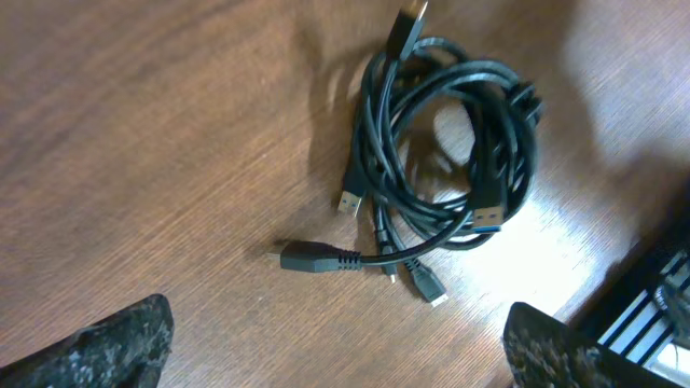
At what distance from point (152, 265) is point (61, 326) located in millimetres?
52

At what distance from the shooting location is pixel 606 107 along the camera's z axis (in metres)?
0.271

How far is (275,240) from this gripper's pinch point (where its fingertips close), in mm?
118

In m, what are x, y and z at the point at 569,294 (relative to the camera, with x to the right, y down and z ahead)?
(0.179, 0.080, 0.277)

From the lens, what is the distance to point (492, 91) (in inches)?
7.88

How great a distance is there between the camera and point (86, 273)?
7.03 inches

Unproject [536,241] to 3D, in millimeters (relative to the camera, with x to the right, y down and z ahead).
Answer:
(144, 36, 262)

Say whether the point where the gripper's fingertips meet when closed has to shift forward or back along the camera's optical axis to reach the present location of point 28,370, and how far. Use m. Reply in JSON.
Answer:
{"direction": "back", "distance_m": 0.038}

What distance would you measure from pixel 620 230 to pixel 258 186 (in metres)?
0.293

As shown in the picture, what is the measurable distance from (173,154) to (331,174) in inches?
3.46

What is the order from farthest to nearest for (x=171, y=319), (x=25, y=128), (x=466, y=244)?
1. (x=466, y=244)
2. (x=25, y=128)
3. (x=171, y=319)

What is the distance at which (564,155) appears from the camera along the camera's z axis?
26.3cm

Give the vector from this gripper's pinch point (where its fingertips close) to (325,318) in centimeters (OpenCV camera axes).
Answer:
(-1.2, 4.4, 12.4)

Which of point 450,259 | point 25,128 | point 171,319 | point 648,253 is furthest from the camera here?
point 648,253

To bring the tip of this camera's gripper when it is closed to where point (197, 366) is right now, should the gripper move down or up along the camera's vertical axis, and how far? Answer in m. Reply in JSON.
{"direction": "down", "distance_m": 0.065}

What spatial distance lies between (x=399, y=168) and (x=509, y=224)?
0.114 m

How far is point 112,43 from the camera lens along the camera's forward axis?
173 millimetres

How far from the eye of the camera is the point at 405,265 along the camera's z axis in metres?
0.228

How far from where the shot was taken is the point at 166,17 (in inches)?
7.05

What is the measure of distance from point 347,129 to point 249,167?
6.2cm

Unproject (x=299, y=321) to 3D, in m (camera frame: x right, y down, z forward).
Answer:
(-0.028, 0.078, 0.214)

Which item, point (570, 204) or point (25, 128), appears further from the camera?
point (570, 204)

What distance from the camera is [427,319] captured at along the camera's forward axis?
9.47 inches

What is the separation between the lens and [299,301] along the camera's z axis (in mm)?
213

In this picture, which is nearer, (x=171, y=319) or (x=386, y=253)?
(x=171, y=319)

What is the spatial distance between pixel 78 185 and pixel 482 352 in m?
0.278
